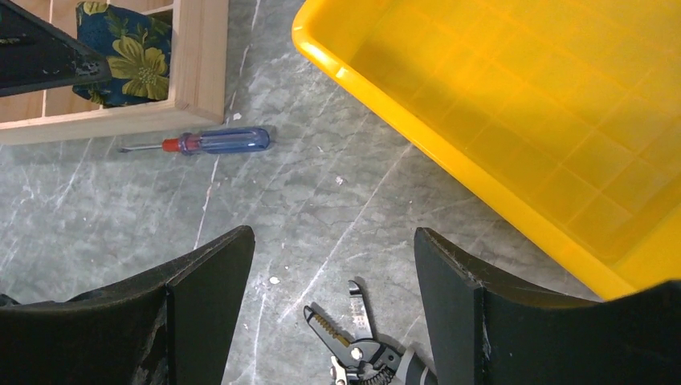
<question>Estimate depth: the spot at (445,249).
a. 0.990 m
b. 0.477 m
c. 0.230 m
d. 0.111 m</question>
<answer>d</answer>
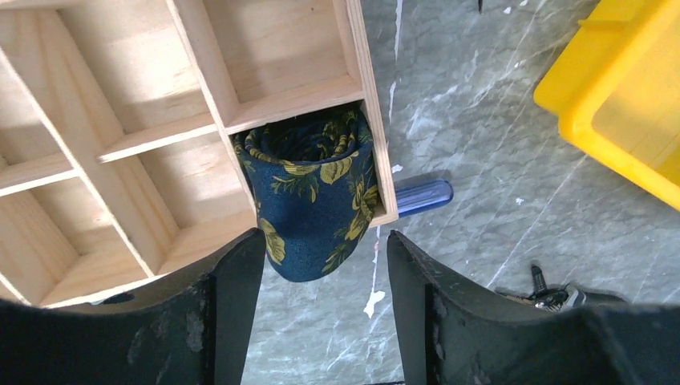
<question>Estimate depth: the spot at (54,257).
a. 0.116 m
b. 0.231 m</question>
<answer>b</answer>
